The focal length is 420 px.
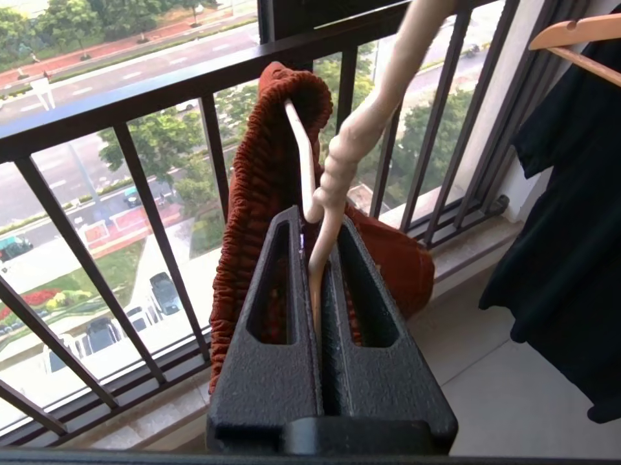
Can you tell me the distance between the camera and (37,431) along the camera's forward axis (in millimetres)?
829

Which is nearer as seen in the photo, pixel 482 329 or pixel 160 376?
pixel 160 376

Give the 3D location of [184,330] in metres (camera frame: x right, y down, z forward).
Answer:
(-0.296, 0.232, 0.954)

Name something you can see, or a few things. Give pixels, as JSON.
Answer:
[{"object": "thin cream-white wire hanger", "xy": [339, 168]}]

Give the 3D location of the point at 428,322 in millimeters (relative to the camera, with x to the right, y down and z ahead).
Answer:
(371, 288, 1357)

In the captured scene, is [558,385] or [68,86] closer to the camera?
[68,86]

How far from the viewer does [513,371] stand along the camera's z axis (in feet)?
4.262

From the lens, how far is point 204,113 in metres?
0.567

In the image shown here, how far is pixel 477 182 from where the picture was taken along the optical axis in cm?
131.6

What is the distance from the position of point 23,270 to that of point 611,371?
3.221ft

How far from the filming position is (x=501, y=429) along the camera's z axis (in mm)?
1201

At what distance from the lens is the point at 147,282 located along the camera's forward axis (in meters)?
0.771

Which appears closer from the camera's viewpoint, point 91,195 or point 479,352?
point 91,195

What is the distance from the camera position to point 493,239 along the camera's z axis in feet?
4.415

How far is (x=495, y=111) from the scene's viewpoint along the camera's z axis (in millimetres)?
1149

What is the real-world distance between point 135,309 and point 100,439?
13.09 inches

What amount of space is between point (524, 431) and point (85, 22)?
4.550 feet

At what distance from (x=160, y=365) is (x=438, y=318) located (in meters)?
0.869
